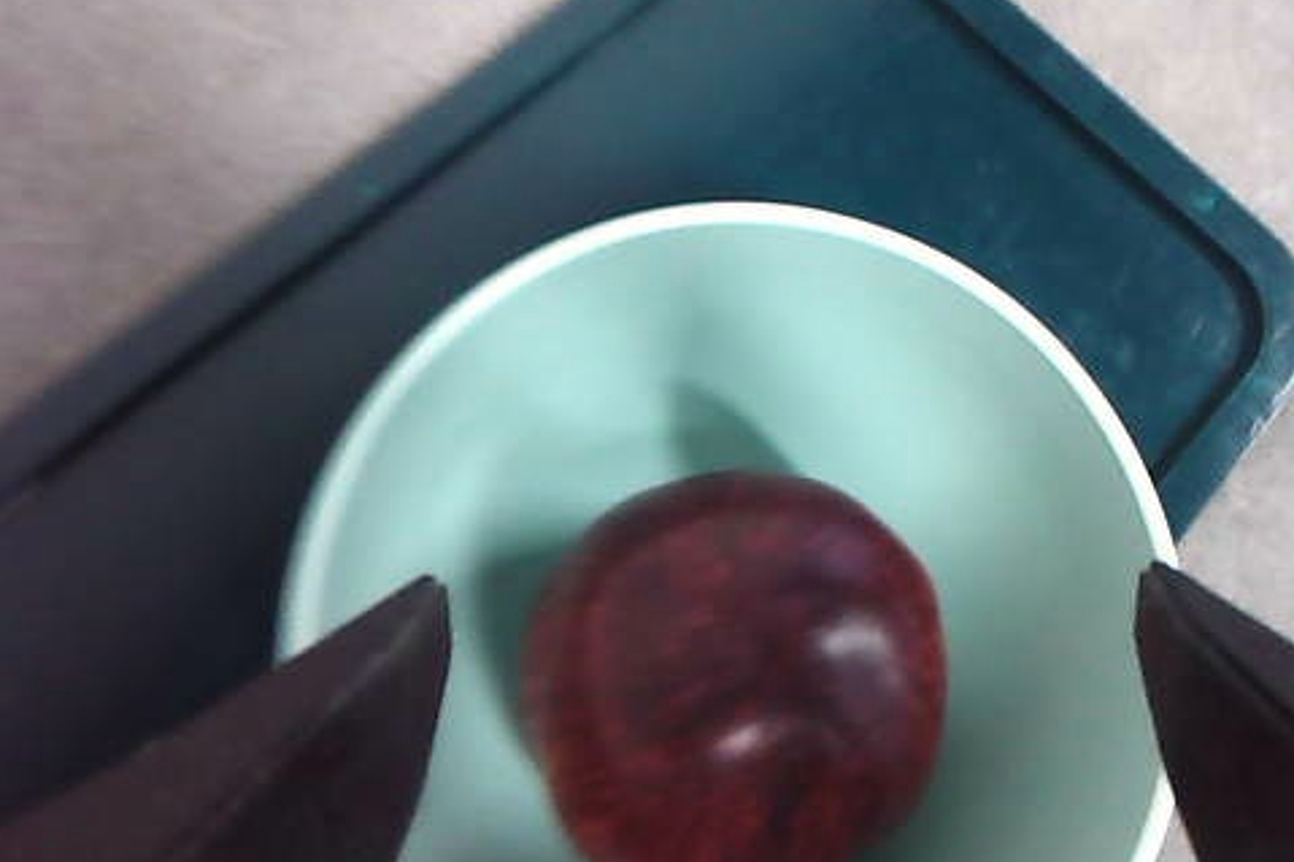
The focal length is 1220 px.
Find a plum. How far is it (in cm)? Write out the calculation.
Pixel: (738, 687)
Edges: (537, 759), (936, 605)
Size in pixels = sqrt((936 - 537)^2 + (759 - 605)^2) = 428 px
True size ≈ 6.0 cm
Depth = focal length * true size / size in pixels = 1220 * 6.0 / 428 = 17.1 cm
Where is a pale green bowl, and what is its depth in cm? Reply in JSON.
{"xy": [995, 363], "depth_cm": 19.5}
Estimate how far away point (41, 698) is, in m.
0.193
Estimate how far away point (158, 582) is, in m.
0.203
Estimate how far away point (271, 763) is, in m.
0.088
